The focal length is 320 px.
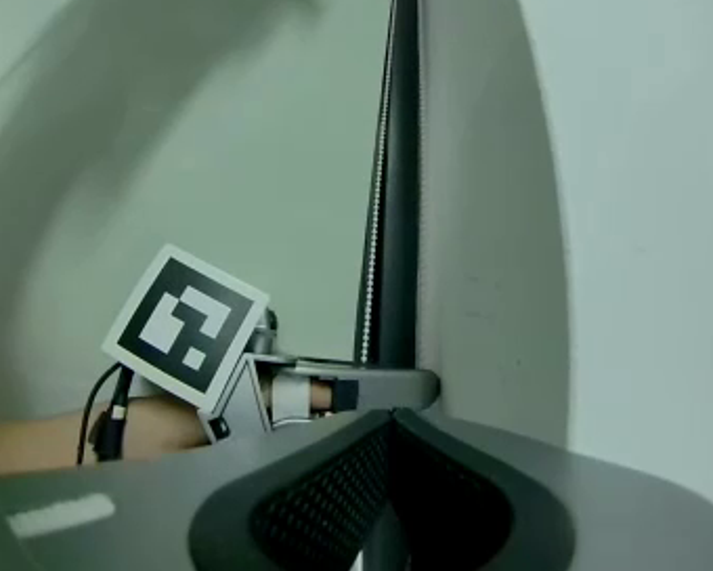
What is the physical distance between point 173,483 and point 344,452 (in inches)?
1.74

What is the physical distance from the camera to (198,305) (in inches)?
6.26

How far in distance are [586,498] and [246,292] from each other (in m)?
0.165

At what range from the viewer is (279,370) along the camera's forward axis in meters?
0.177

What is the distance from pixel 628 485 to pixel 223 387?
6.27 inches

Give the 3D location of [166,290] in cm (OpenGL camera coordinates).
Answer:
(-10.0, -0.4, -15.8)

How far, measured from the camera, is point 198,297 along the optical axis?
0.161m

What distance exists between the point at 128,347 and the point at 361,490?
130 mm

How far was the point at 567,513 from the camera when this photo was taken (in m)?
0.048

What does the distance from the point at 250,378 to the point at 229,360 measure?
1.4 cm

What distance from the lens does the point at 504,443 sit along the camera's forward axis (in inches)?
3.17

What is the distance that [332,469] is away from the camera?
78 mm

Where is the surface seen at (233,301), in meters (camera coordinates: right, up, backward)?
(-0.065, -0.009, -0.165)

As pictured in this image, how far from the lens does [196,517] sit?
5.3 centimetres

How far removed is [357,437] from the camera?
0.091 m

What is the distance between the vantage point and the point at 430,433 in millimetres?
89

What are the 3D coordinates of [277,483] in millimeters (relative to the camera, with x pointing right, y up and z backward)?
(-19, -45, -67)

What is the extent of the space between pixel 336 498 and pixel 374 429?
2.4 cm
